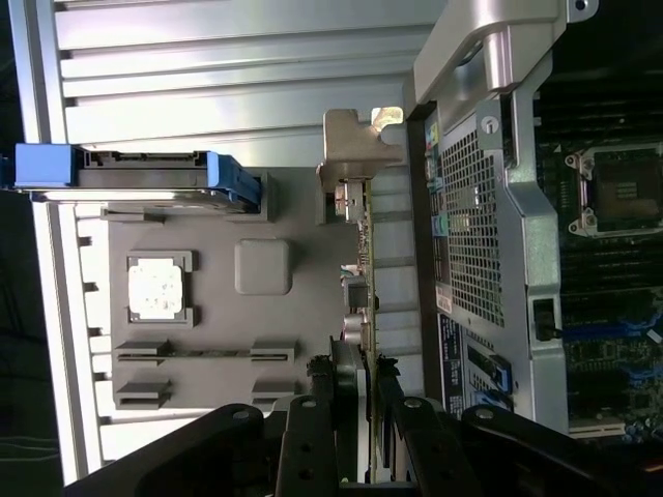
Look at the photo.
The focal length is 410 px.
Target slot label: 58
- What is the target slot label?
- The target slot label is 58.
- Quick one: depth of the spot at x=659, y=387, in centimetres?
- About 34.5 cm
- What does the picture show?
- A robot gripper holds a circuit card with a metal bracket above a dark tray of computer parts, next to an open metal computer chassis.
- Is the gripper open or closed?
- Closed around a circuit card
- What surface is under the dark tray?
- The dark tray sits on a silvery, ridged metal surface.
